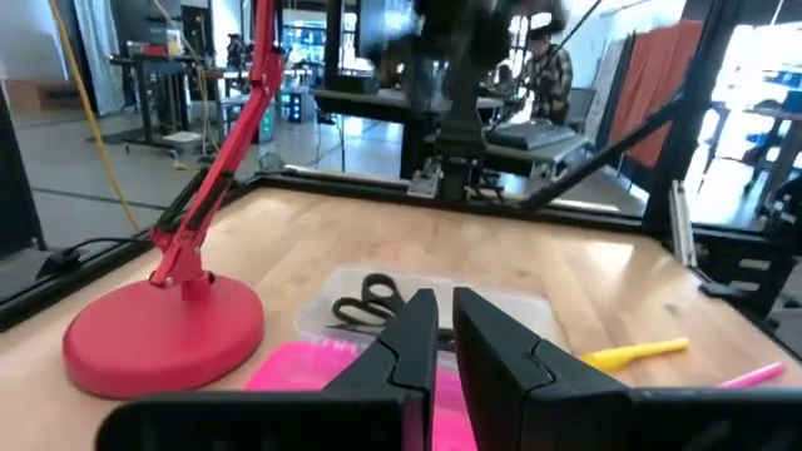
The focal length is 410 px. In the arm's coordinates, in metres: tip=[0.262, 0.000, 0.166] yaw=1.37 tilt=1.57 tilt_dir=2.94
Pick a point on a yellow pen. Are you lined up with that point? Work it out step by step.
Yellow pen: at (608, 358)
Where the gripper would land if lowered vertically: below the image
Error right in the image ≈ 0.194 m
Error up in the image ≈ 0.209 m
Image right, in the arm's axes = (cos(yaw), sin(yaw)) = (cos(1.37), sin(1.37)) = (0.199, 0.980)
Image up, in the arm's axes = (-sin(yaw), cos(yaw)) = (-0.980, 0.199)
Move = error right · image right + error up · image up = 0.194 · (0.199, 0.980) + 0.209 · (-0.980, 0.199) = (-0.166, 0.232) m
Target = tip + move = (0.262, 0.000) + (-0.166, 0.232) = (0.096, 0.232) m
Length of the move = √((-0.166)² + 0.232²) = 0.285 m
Lined up (within 0.02 m)? 0.285 ≥ 0.02, so no
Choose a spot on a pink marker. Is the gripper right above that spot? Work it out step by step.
Pink marker: at (770, 371)
Where the gripper would land if lowered vertically: below the image
Error right in the image ≈ 0.357 m
Error up in the image ≈ 0.218 m
Image right, in the arm's axes = (cos(yaw), sin(yaw)) = (cos(1.37), sin(1.37)) = (0.199, 0.980)
Image up, in the arm's axes = (-sin(yaw), cos(yaw)) = (-0.980, 0.199)
Move = error right · image right + error up · image up = 0.357 · (0.199, 0.980) + 0.218 · (-0.980, 0.199) = (-0.143, 0.393) m
Target = tip + move = (0.262, 0.000) + (-0.143, 0.393) = (0.119, 0.393) m
Length of the move = √((-0.143)² + 0.393²) = 0.418 m
Lined up (within 0.02 m)? 0.418 ≥ 0.02, so no
